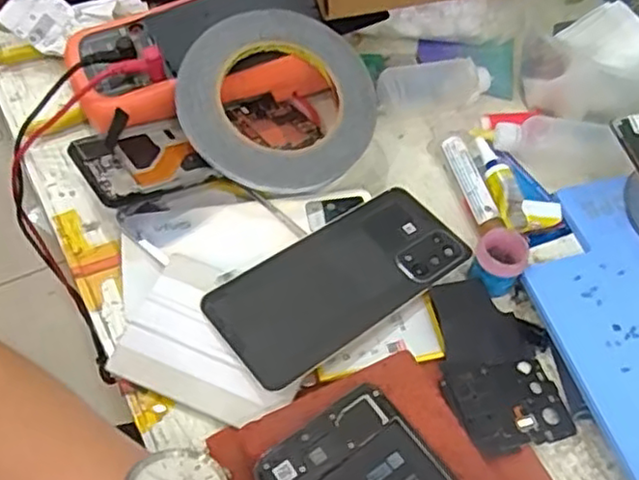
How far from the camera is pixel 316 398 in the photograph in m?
0.33

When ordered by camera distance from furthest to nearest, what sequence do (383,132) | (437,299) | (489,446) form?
(383,132) > (437,299) > (489,446)

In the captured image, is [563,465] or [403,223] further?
[403,223]

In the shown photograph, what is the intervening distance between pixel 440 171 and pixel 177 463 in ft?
0.94

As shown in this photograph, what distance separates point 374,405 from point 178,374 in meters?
0.11

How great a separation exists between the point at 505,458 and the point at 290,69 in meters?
0.29

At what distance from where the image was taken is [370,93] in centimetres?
45.1

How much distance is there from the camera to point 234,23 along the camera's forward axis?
0.44 metres

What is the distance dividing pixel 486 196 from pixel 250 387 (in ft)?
0.64

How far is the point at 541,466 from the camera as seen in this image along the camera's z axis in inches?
13.77

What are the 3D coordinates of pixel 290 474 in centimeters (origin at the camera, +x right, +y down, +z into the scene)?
(-1.3, 10.4, 30.1)

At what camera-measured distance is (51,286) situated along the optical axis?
1.30 metres

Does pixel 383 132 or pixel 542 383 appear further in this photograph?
pixel 383 132

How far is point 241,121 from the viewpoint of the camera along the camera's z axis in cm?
46.1

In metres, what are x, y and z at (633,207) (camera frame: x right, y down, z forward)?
(0.202, -0.021, 0.423)

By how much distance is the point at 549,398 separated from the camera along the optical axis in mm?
371

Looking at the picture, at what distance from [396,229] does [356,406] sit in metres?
0.13

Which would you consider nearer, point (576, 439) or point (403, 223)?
point (576, 439)

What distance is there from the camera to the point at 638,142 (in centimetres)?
37.8

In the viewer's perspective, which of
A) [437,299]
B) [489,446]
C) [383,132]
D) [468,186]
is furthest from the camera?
[383,132]

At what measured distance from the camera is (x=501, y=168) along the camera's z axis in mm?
454

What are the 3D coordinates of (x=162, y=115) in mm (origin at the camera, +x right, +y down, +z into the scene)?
(-103, -82, 446)

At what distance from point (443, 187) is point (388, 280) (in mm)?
103
